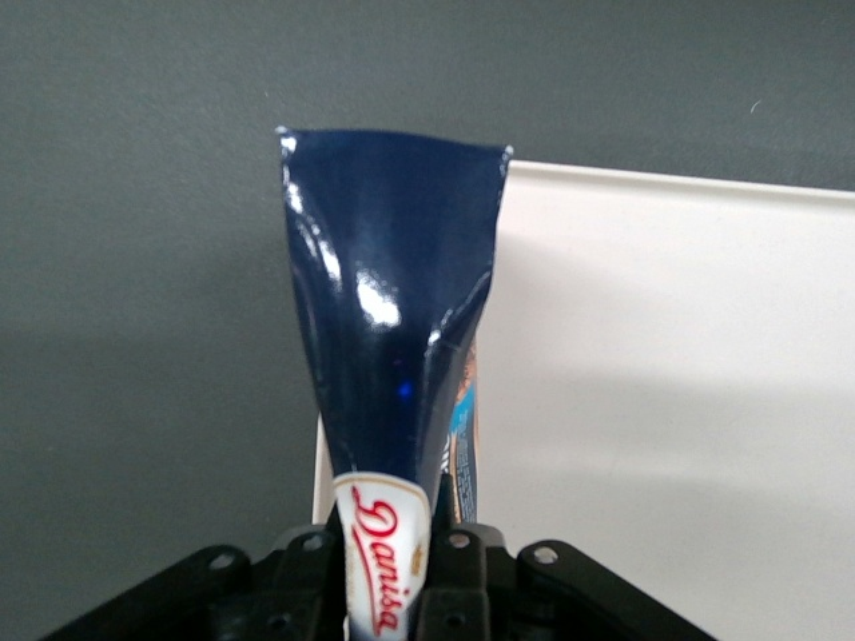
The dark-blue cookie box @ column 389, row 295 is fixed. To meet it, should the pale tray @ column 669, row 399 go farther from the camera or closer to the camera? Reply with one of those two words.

closer

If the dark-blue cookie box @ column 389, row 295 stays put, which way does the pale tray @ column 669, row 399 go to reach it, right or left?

left

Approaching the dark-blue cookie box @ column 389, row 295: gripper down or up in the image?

up

